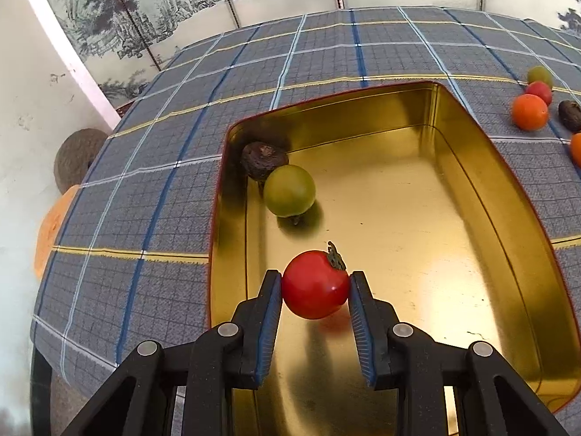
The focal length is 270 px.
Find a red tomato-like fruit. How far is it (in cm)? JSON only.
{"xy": [314, 286], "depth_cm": 11.2}
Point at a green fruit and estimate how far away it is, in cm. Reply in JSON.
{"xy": [289, 190], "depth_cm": 17.7}
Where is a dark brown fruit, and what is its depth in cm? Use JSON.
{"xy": [262, 159], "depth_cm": 20.2}
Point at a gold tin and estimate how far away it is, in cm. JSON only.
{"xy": [440, 121], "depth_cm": 20.2}
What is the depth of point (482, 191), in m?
0.17
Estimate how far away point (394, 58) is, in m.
0.31
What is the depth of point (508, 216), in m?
0.14
